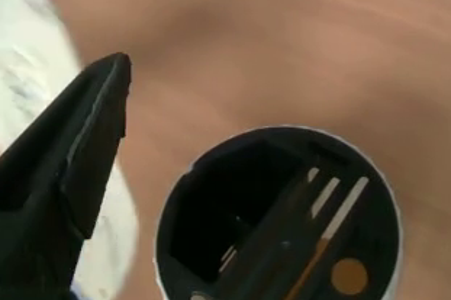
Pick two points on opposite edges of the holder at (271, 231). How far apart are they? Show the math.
Real size ≈ 13.9 cm
Endpoints: (160, 231), (399, 231)
Apparent size = 399 - 160 = 239 px
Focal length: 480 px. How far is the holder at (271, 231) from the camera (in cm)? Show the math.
Distance = focal length * real size / apparent size = 480 * 13.9 / 239 = 27.9 cm
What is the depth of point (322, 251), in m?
0.264
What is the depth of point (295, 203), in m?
0.285
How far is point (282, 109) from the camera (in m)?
0.597
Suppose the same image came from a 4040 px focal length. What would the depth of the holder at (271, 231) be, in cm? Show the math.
Distance = focal length * real size / apparent size = 4040 * 13.9 / 239 = 235.0 cm
